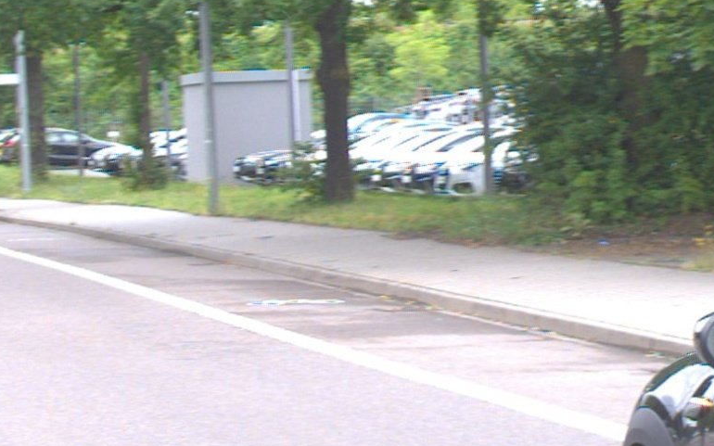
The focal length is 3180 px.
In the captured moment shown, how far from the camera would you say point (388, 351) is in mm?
23704

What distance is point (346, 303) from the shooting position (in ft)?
98.8

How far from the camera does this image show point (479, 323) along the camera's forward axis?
26.9 metres

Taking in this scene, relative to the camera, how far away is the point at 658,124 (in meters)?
37.8

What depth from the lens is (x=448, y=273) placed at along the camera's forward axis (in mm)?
32478

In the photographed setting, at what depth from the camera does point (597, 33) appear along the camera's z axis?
37.4m

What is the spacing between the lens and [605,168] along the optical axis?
3699cm

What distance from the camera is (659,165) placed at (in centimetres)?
3775
